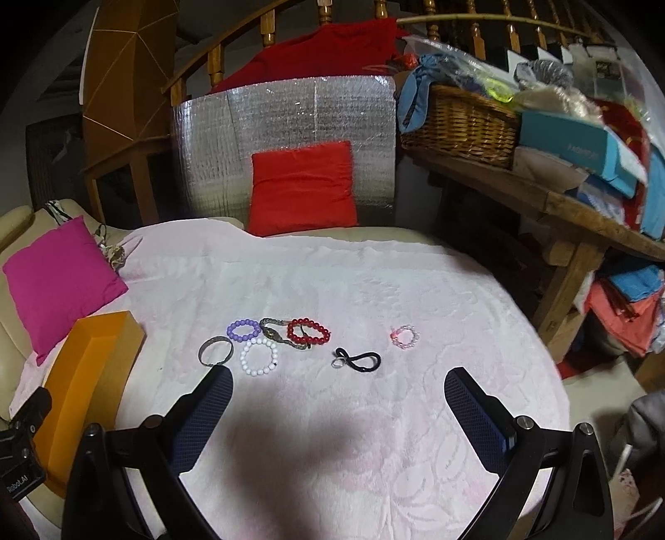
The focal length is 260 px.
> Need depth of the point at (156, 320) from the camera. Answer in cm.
Close to 44.6 centimeters.
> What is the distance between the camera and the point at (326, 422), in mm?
About 282 millimeters.
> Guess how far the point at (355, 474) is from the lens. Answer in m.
I'd estimate 0.229 meters.
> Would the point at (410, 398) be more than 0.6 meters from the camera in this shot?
No.
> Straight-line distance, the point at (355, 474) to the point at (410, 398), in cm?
Roughly 12.5 centimeters.
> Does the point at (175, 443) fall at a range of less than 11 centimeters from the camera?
Yes.
